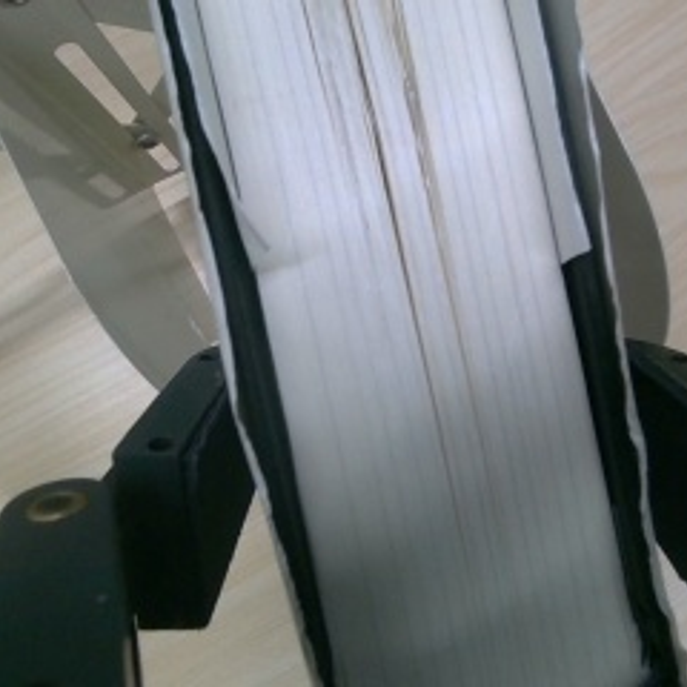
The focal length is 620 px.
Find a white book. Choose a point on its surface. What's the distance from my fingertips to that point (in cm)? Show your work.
Where the fingertips would meet: at (428, 385), depth ≈ 11.4 cm
White book: at (376, 101), depth ≈ 8.2 cm
Ahead = object depth − fingertip depth = 8.2 − 11.4 = -3.2 cm
Right of the fingertips ≈ -0.9 cm
Down from the fingertips ≈ -3.9 cm
Straight-line distance = √(ahead² + right² + down²) = √((-3.2)² + (-0.9)² + (-3.9)²) = 5.1 cm
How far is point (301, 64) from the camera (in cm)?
8.1
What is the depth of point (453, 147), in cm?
8.3
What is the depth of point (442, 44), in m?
0.083
